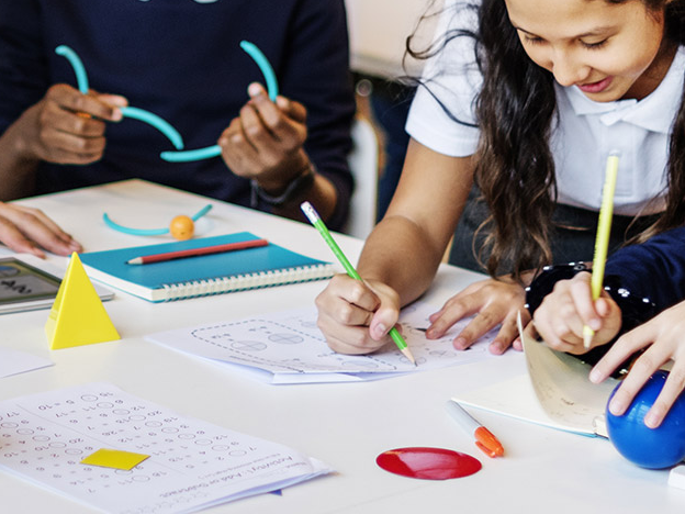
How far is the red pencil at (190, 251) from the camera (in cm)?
297.1
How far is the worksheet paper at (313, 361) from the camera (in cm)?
271.0
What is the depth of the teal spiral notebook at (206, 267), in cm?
290.8
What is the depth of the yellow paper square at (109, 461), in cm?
245.0
